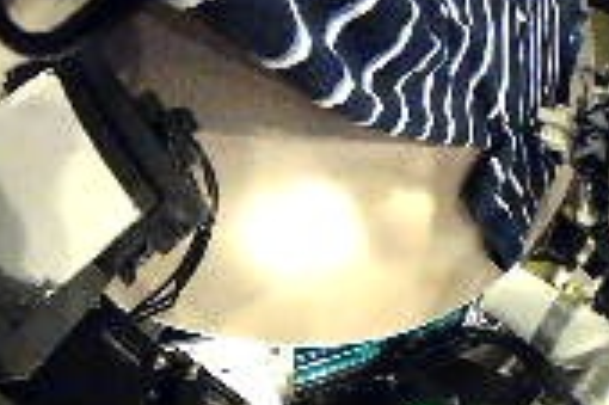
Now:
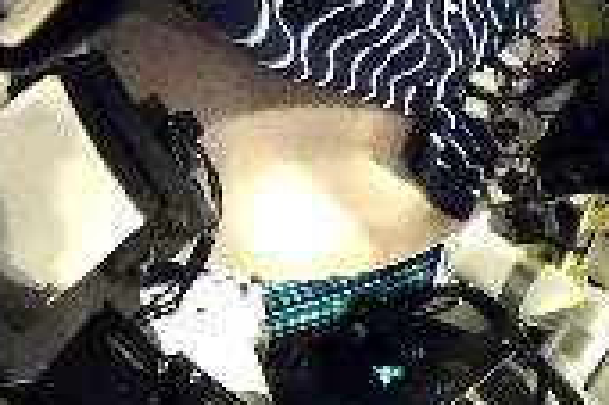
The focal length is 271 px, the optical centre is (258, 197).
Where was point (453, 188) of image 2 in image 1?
[509, 232]
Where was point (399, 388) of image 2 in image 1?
out of view
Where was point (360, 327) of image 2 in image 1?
[390, 379]
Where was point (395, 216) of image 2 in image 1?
[452, 267]
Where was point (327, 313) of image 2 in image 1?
[357, 361]
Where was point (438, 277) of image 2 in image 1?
[468, 316]
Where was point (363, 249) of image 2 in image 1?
[416, 305]
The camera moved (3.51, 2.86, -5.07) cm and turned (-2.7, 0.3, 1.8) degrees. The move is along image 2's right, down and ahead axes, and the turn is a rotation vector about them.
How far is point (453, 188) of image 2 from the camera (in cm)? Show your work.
Same point in image 1: (509, 232)
Lens distortion: too large to triangulate
Estimated depth ≈ 25.3 cm
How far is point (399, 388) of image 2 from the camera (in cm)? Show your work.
Same point in image 1: out of view, so can't triangulate
Estimated depth ≈ 29.8 cm
